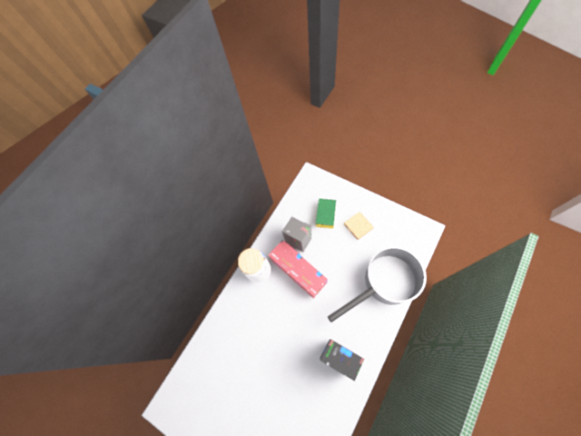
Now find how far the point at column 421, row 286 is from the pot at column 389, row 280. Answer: 11.2 cm
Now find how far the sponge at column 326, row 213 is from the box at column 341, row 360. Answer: 48.5 cm
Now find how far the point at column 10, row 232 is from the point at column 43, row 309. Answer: 26.2 cm
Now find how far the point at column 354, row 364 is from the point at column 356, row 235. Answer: 42.8 cm
